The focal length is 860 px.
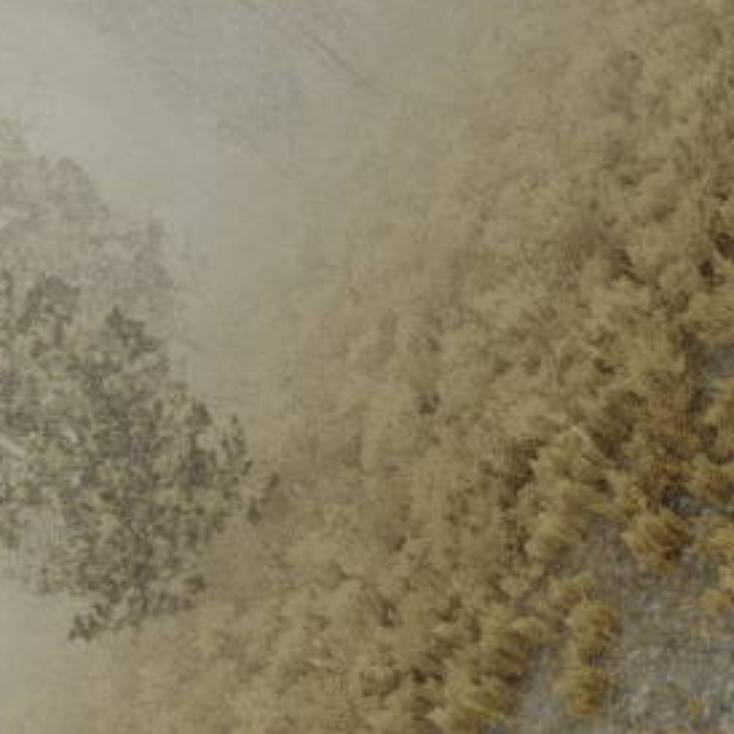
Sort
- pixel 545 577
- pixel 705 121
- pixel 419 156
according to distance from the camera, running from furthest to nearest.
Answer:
pixel 419 156 → pixel 705 121 → pixel 545 577

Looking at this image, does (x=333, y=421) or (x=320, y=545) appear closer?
(x=320, y=545)

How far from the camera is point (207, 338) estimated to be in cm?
1949

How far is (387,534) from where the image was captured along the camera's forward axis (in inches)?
332

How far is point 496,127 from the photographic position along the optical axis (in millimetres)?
12754

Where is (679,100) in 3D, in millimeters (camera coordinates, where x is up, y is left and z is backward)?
(2490, -2972, -8082)

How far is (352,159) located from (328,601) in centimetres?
1333

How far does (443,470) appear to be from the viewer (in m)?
7.40

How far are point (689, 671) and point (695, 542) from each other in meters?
0.83

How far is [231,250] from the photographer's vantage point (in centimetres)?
2600

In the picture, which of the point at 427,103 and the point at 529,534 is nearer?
the point at 529,534

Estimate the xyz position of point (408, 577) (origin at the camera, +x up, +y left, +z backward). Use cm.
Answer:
(-192, -39, -765)

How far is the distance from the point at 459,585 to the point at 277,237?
14797 mm

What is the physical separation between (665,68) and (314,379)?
19.8ft

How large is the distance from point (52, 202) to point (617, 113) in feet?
40.7

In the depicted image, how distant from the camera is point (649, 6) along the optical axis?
996cm

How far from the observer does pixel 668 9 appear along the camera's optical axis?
990 centimetres

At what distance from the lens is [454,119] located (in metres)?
13.7

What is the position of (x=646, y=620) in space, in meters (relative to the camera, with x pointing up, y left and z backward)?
(-1.55, -1.71, -4.89)

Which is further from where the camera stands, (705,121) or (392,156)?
(392,156)

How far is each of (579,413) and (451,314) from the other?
3766mm

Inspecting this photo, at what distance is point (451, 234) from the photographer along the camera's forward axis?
35.6 ft

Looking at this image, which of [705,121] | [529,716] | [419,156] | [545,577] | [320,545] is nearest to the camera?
[529,716]
